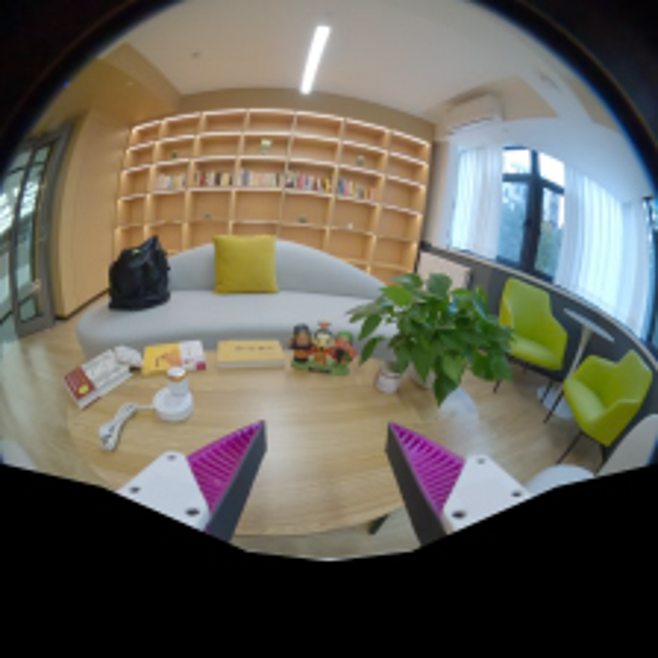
(1) For this photo, is the spot at pixel [492, 312] or the wooden tabletop at [309, 412] closer to the camera? Answer in a sentence.
Solution: Looking at the spot at pixel [492, 312] and the wooden tabletop at [309, 412], what sits nearer the lens is the wooden tabletop at [309, 412].
(2) Let me know the depth of the potted plant at [436, 324]. Answer in a sentence.
Solution: The distance from the camera to the potted plant at [436, 324] is 598 millimetres.
(3) Distance between the spot at pixel [362, 157] and the potted plant at [436, 324] please
Answer in a sentence.
Solution: From the spot at pixel [362, 157] to the potted plant at [436, 324] it is 2806 millimetres.
(4) ok so the spot at pixel [386, 259] and the spot at pixel [362, 157], which one is further away from the camera in this shot
Answer in a sentence.
Solution: Between the spot at pixel [386, 259] and the spot at pixel [362, 157], the one lying at greater depth is the spot at pixel [386, 259].
(5) How much larger is the depth of the spot at pixel [503, 453] than that of the spot at pixel [453, 421]? Answer in a sentence.
Solution: From the camera, the spot at pixel [503, 453] is more distant than the spot at pixel [453, 421] by 452 millimetres.
(6) Please tell me the depth of the spot at pixel [218, 268] as seen from the camera. Answer in a sentence.
Solution: The range from the camera to the spot at pixel [218, 268] is 1398 millimetres.
(7) need distance the wooden tabletop at [309, 412] to the spot at pixel [306, 486]
Answer in a sentence.
Solution: The estimated distance from the spot at pixel [306, 486] to the wooden tabletop at [309, 412] is 206 millimetres.
